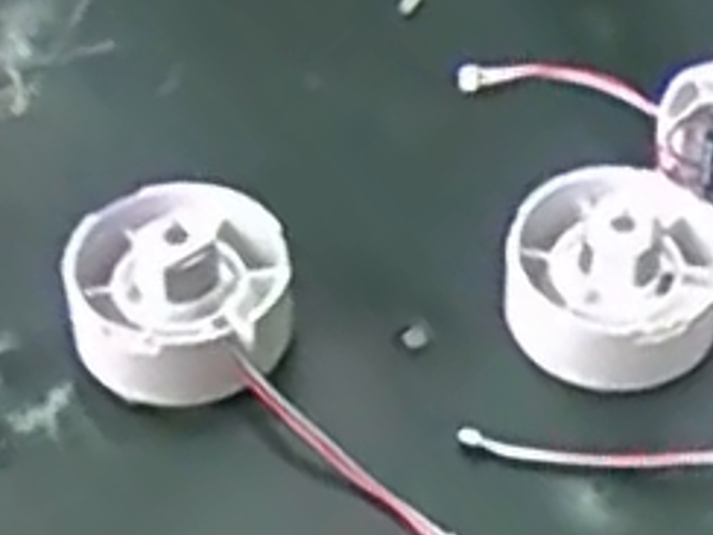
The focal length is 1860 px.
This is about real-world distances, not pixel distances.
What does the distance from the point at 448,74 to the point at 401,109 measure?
2.0cm

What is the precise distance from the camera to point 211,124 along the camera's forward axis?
1.795 feet

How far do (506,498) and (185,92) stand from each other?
0.17 meters

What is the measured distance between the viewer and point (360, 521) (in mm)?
448

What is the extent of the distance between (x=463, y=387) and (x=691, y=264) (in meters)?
0.07

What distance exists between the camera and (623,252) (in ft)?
1.51

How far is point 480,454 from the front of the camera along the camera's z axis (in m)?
0.45

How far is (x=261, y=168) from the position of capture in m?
0.55

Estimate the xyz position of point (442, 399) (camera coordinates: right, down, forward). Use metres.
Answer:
(0.021, 0.033, 0.458)

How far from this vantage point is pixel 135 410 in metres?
0.46

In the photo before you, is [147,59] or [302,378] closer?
[302,378]

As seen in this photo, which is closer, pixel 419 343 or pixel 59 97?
pixel 419 343

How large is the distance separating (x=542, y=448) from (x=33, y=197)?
188mm

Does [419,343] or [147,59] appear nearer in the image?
[419,343]

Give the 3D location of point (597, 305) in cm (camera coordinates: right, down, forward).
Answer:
(6.0, 1.0, 46.3)

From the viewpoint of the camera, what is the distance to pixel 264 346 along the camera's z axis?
45.6 cm

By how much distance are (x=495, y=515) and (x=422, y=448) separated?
2.5cm

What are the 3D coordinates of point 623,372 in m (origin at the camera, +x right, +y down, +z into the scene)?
(0.066, 0.026, 0.461)

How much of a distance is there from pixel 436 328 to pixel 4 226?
5.89 inches

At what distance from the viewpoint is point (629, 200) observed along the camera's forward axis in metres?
0.47

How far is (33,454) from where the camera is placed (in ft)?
1.49
